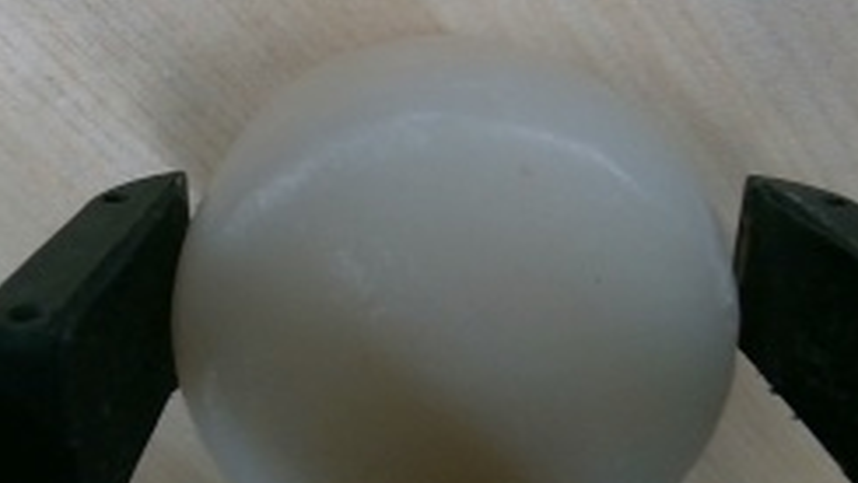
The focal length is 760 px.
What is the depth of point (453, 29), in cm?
10.9
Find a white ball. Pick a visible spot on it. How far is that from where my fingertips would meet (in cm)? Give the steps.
Where the fingertips would meet: at (458, 215), depth: about 11.2 cm
White ball: at (457, 313), depth: about 7.5 cm
Ahead = object depth - fingertip depth = 7.5 - 11.2 = -3.7 cm
Right of the fingertips: about -0.3 cm
Down from the fingertips: about 0.8 cm
Distance = sqrt(ahead^2 + right^2 + down^2) = sqrt((-3.7)^2 + (-0.3)^2 + 0.8^2) = 3.8 cm
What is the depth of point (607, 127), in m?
0.077
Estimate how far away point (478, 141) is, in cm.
7.3
